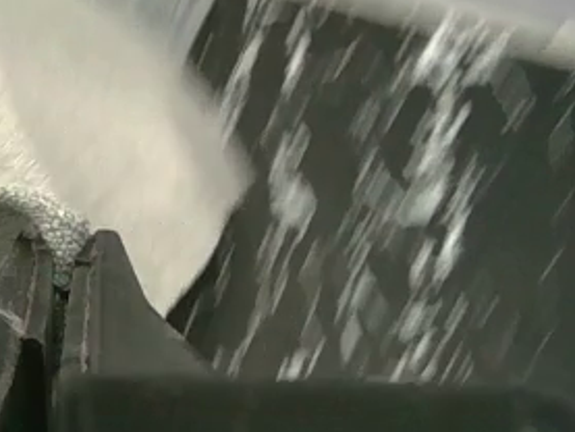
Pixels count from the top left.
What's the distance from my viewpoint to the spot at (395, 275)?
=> About 22.9 inches.
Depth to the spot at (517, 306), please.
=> About 23.0 inches.
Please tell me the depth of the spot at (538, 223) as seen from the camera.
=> About 24.0 inches.
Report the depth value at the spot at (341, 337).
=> About 22.0 inches.
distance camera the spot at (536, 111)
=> About 25.5 inches.
